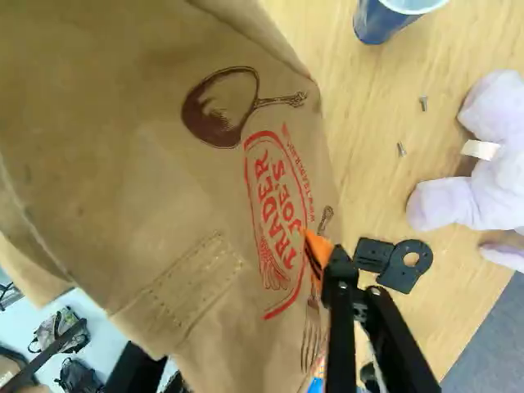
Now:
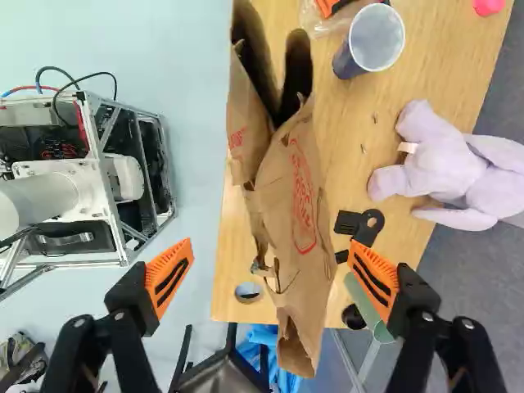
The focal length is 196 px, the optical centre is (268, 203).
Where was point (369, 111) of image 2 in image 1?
[413, 93]
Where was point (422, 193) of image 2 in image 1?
[499, 227]
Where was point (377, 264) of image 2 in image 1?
moved
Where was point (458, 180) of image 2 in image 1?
out of view
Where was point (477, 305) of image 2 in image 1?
out of view
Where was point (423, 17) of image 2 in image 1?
out of view
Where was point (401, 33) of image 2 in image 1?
out of view
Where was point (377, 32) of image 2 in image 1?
out of view
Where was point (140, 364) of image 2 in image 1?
on the gripper
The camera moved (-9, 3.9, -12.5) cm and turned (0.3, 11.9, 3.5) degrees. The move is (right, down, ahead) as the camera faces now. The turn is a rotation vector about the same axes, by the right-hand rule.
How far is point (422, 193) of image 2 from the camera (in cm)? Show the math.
Same point in image 1: (499, 227)
Lens distortion: too large to triangulate
Depth by eye: about 42.7 cm
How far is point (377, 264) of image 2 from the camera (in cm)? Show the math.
Same point in image 1: it moved, so can't triangulate
Depth by eye: about 14.0 cm
